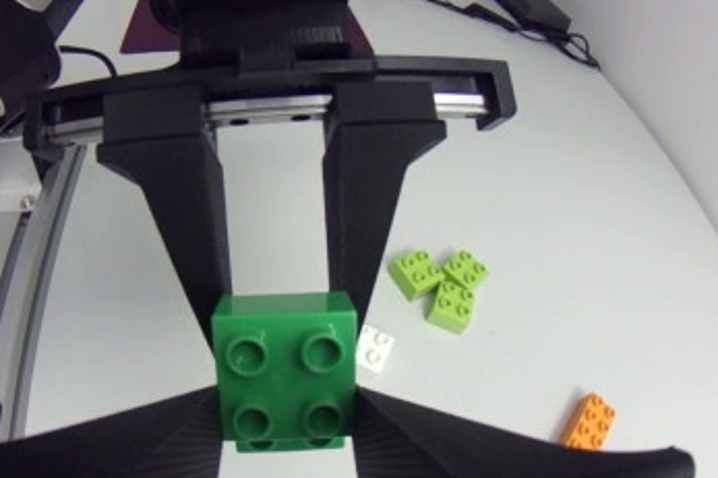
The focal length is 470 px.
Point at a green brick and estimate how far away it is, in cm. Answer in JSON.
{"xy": [286, 369], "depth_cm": 10.9}
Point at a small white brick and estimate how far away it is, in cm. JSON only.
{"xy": [375, 352], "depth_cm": 31.9}
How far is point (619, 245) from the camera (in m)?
0.45
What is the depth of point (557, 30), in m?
0.78
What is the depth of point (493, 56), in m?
0.67
